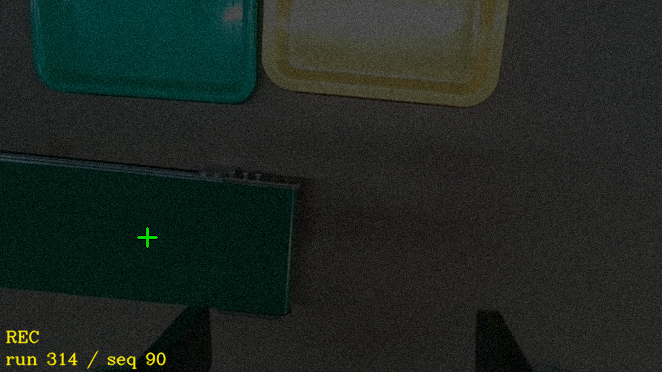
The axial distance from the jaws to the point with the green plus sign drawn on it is 32.8 cm.
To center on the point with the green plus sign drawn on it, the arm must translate left.
